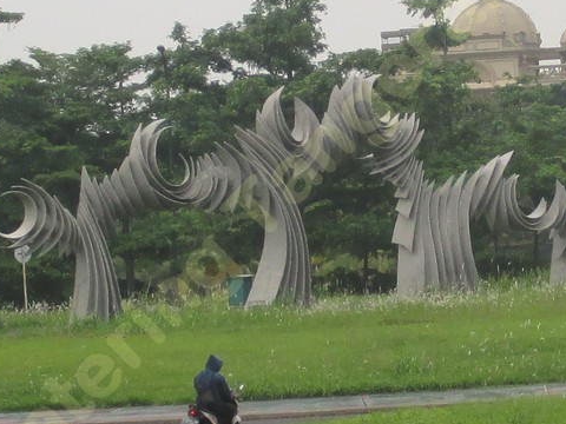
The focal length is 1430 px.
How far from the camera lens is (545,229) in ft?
100

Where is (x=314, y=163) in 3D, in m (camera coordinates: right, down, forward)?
(0.61, -0.95, 27.76)

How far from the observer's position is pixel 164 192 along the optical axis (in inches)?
1043

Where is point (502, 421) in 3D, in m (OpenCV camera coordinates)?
(2.01, 1.92, 13.12)

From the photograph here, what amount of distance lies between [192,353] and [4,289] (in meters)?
18.2

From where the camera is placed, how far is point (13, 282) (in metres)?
38.5

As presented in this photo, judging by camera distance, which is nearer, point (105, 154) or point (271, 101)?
point (271, 101)

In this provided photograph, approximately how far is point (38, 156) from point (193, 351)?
15644mm

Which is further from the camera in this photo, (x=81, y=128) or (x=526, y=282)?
(x=81, y=128)

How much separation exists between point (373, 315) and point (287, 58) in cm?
1633

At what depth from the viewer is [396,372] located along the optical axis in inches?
764

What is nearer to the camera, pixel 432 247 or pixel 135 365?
pixel 135 365

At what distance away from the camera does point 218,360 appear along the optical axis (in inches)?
562

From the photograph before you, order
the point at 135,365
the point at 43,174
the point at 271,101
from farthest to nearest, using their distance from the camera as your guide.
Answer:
the point at 43,174
the point at 271,101
the point at 135,365

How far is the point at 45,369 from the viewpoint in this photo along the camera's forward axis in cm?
2054

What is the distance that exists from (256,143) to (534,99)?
73.8 ft

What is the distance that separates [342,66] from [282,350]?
18567 mm

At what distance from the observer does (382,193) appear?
3891 centimetres

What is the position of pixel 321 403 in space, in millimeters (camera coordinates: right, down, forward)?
(482, 2409, 17982)

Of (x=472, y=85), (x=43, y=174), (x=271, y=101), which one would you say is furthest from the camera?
(x=472, y=85)

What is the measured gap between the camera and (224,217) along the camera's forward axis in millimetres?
37640

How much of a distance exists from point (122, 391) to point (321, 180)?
15.2 metres

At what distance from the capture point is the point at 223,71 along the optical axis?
4097cm
